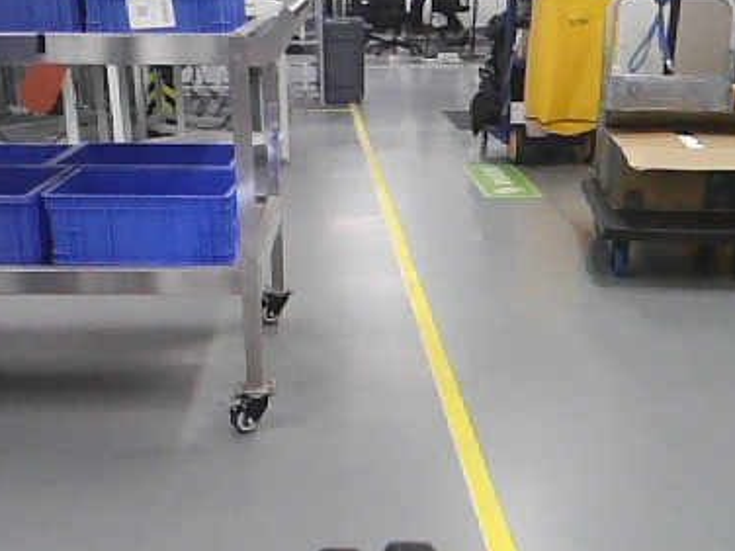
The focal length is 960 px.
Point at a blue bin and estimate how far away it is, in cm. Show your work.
Position in the image: (112, 215)
Opposite edges: (49, 216), (237, 216)
Size in the image = 237 - 49 = 188 px
Physical size ~ 41.4 cm
Depth = focal length * physical size / size in the image = 960 * 41.4 / 188 = 211.4 cm
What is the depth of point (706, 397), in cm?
247.2
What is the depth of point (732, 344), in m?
2.817
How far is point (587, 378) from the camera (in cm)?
256.6
